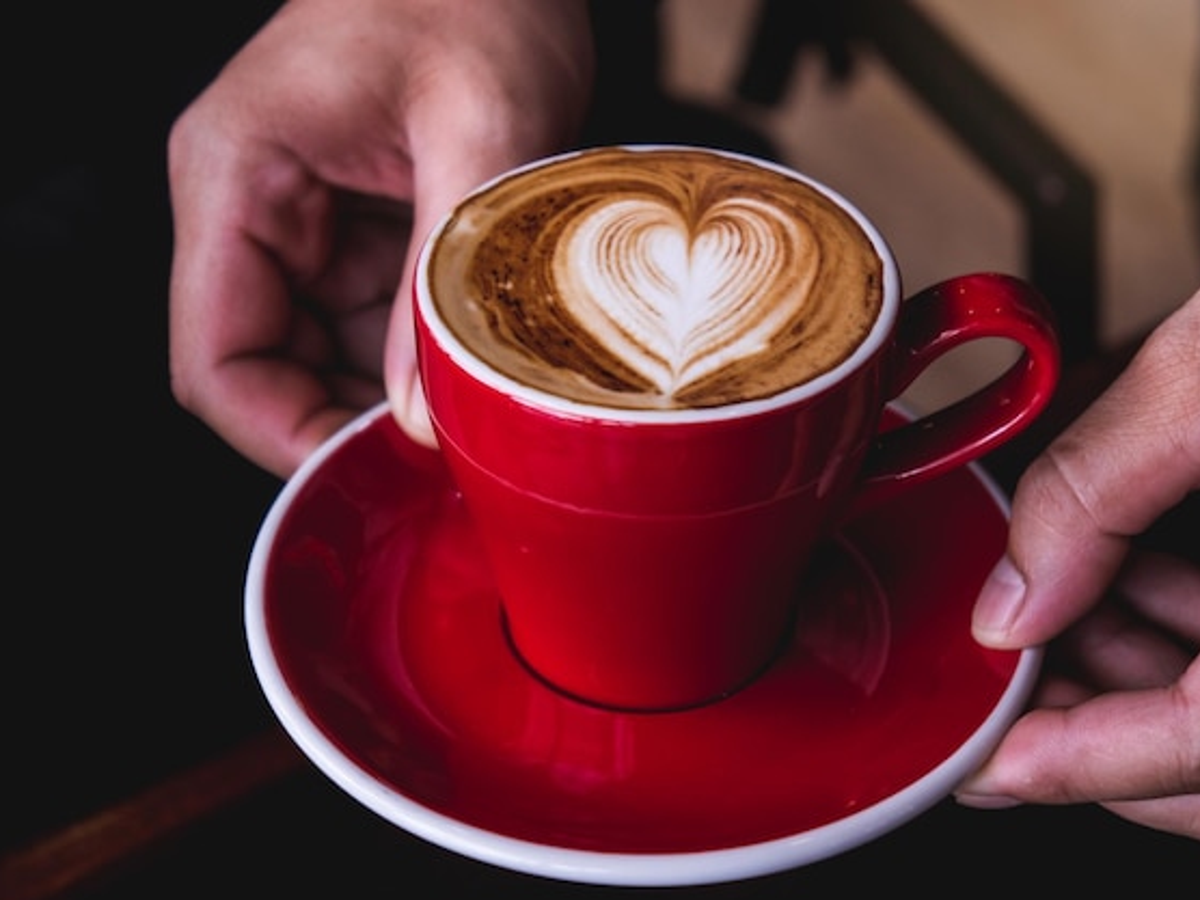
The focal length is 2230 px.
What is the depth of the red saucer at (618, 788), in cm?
46.6
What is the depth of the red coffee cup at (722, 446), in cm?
44.2
